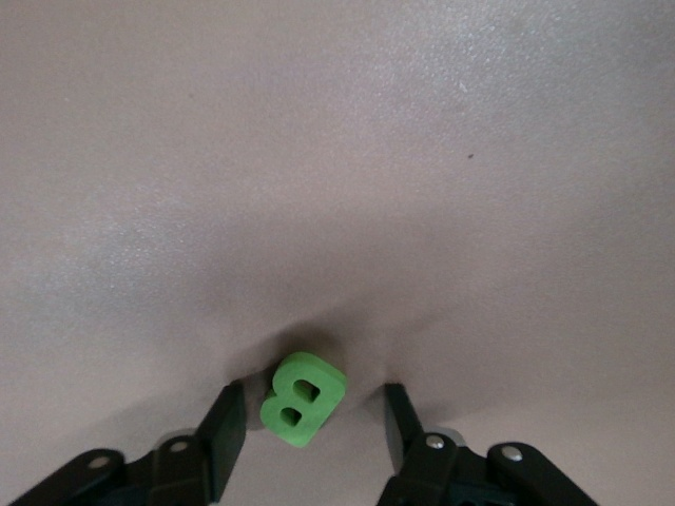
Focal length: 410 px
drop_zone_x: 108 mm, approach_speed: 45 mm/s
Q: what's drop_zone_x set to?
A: The drop_zone_x value is 108 mm.
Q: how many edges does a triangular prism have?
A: A triangular prism has 9 edges.
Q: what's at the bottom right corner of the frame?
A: It's a black gripper finger with silver screws.
Q: the depth at point x=606, y=431? In cm, please.
A: 15.1
Q: Please verify whether the lens is less than 8 centimetres from the table at x=422, y=158.
A: No
Q: Along the viewing direction, how far away is point x=31, y=128? In cm, please.
A: 13.9
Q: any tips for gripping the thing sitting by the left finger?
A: Close gently on its outer sides.
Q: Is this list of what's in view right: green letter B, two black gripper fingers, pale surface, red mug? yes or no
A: No
